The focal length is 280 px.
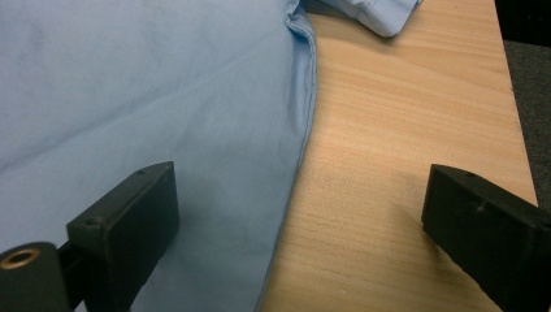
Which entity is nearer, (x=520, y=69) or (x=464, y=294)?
(x=464, y=294)

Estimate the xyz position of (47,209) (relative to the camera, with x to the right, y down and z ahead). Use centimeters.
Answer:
(-8.3, 2.0, 10.2)

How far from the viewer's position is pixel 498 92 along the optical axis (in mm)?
133

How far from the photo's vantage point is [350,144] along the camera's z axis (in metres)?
0.118

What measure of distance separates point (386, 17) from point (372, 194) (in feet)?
0.308

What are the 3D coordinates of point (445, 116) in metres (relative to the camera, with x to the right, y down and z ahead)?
(0.077, -0.018, 0.126)

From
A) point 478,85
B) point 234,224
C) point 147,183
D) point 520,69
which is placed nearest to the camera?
point 147,183

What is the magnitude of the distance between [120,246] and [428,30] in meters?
0.173

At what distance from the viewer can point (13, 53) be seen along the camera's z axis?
137 mm

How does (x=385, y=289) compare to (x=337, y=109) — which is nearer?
(x=385, y=289)

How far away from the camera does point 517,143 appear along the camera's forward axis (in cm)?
12.0

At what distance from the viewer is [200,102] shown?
4.95 inches

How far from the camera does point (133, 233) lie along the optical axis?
0.064 metres

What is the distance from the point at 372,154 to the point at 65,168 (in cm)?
12.3

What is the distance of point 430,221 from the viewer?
90mm

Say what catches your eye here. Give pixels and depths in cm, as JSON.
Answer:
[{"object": "cloth", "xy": [130, 98], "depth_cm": 12.7}]

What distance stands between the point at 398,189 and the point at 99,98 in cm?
13.4

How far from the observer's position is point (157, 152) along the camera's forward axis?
11.4 centimetres
